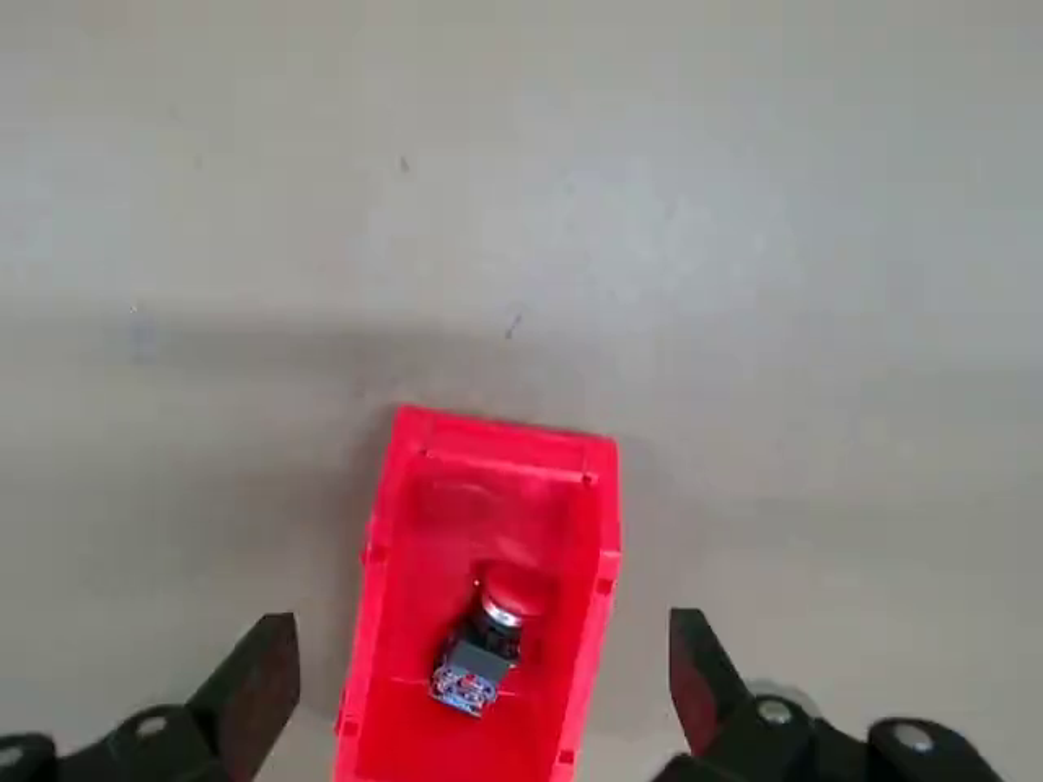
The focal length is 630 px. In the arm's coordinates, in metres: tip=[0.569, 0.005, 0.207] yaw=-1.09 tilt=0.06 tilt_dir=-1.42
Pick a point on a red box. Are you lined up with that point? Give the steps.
Red box: pixel (473, 492)
Spot straight below the gripper: (490, 459)
Error right in the picture ≈ -0.010 m
Error up in the picture ≈ -0.023 m
Picture right, in the arm's axes = (cos(yaw), sin(yaw)) = (cos(-1.09), sin(-1.09)) = (0.462, -0.887)
Picture up, in the arm's axes = (-sin(yaw), cos(yaw)) = (0.887, 0.462)
Move = error right × picture right + error up × picture up = -0.010 × (0.462, -0.887) + (-0.023) × (0.887, 0.462) = (-0.025, -0.002) m
Target = tip + move = (0.569, 0.005) + (-0.025, -0.002) = (0.544, 0.003) m
Distance to move = √((-0.025)² + (-0.002)²) = 0.025 m
Lined up (within 0.02 m)? 0.025 ≥ 0.02, so no
